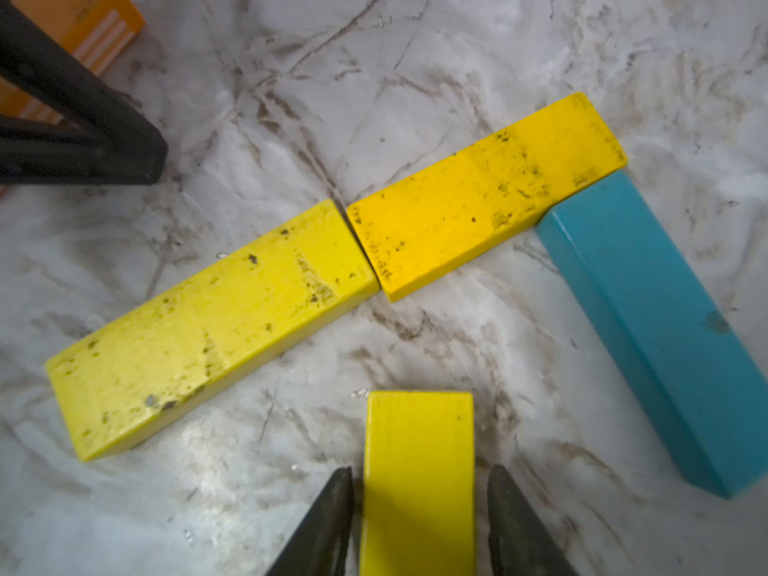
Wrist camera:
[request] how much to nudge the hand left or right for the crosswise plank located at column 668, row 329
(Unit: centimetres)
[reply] Compared with the fingertips, the crosswise plank located at column 668, row 329 sits off to the side by 7.1 cm right.
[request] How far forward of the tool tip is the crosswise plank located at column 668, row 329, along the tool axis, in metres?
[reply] The along-axis distance from the fingertips to the crosswise plank located at column 668, row 329 works out to 0.021 m.
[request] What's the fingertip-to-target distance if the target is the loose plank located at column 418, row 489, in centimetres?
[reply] The separation between the fingertips and the loose plank located at column 418, row 489 measures 1.0 cm.
